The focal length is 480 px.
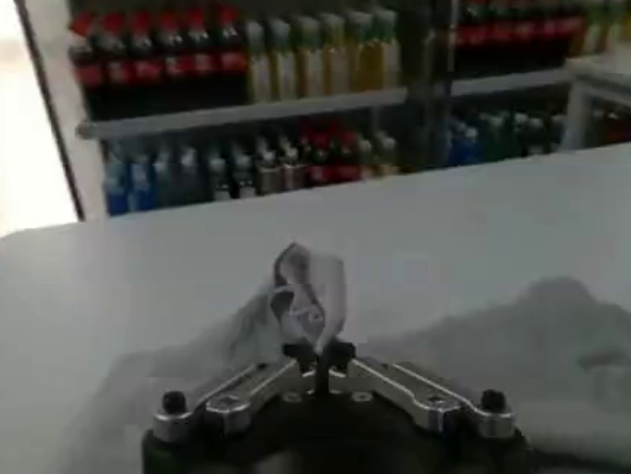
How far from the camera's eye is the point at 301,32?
4.146 feet

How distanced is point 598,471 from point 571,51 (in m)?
1.519

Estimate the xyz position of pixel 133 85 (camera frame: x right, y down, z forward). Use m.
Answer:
(-0.467, -0.387, 1.204)

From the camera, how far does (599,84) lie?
3.975 ft

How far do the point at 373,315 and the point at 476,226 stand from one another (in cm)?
18.7

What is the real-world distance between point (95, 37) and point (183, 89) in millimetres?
243

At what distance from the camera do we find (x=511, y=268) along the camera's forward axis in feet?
1.423

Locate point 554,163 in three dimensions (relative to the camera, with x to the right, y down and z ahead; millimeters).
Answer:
(311, -96, 643)

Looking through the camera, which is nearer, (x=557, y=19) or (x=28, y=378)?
(x=28, y=378)

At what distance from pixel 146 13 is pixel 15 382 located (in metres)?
1.192

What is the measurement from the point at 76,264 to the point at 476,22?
4.232 feet

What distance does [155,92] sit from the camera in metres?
1.233

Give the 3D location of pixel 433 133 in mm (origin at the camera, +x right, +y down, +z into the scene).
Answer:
(317, -279, 1324)

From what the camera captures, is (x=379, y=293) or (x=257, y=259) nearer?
(x=379, y=293)

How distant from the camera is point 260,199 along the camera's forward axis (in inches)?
22.73

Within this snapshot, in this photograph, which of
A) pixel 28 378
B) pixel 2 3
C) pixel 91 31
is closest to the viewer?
pixel 28 378

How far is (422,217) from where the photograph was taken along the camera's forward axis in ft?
1.727

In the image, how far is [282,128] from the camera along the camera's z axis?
1.539m

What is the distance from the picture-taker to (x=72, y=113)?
1.285m

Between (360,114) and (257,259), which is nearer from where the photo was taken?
(257,259)

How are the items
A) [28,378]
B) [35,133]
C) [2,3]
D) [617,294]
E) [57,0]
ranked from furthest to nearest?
[35,133] → [2,3] → [57,0] → [617,294] → [28,378]

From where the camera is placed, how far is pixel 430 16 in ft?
3.898

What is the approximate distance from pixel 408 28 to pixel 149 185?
816 mm
